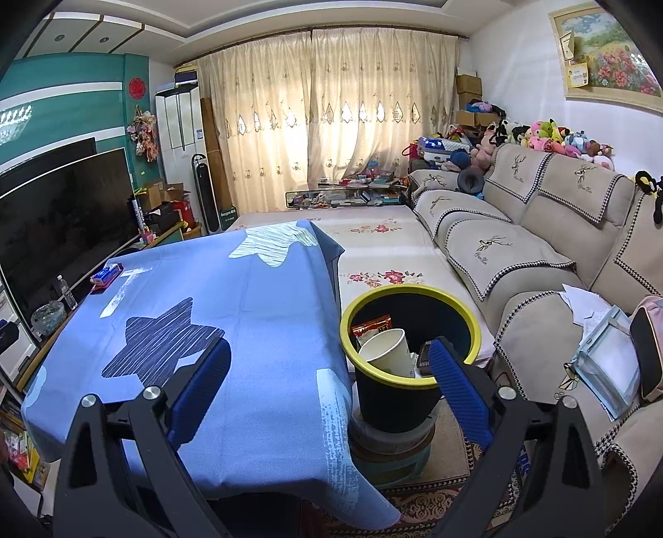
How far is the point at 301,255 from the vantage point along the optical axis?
508 millimetres

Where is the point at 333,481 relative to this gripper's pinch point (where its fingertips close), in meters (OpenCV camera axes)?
(0.003, 0.149, 0.038)

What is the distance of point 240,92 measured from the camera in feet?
7.462

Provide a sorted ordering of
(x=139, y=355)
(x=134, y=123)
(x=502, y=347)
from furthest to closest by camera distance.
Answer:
(x=134, y=123)
(x=502, y=347)
(x=139, y=355)

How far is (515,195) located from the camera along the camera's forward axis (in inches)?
53.22

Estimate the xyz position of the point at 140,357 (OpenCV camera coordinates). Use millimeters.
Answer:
(-282, 128, 285)

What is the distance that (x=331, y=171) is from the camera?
279.9 centimetres

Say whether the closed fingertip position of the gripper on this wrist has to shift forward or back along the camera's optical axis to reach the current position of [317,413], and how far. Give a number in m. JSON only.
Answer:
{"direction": "forward", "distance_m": 0.098}

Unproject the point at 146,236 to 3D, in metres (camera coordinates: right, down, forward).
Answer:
(-1.517, -0.292, 1.705)

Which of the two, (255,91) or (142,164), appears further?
(255,91)

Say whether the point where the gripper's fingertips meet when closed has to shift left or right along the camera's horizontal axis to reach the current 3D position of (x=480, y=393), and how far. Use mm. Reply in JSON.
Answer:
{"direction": "right", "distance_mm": 49}

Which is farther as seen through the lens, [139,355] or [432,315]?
[432,315]

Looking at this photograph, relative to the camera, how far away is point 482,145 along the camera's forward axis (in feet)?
5.944

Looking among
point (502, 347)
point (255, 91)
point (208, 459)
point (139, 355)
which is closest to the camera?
point (208, 459)

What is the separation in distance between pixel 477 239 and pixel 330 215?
4.875 ft

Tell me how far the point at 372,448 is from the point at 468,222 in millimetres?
1247

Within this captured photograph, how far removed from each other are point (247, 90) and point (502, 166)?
8.917ft

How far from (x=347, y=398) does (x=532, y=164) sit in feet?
6.061

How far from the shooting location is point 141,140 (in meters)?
1.759

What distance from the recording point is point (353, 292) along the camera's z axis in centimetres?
126.3

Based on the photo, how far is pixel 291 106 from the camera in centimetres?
240.3

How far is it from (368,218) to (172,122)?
229.4 cm

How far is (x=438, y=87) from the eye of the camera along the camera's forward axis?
6.851 ft

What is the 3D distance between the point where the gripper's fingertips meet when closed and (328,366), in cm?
16.9

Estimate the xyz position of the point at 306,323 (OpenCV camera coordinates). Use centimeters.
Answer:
(-3.2, 7.2, 34.5)

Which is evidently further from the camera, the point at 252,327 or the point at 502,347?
the point at 502,347

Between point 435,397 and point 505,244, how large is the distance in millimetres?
922
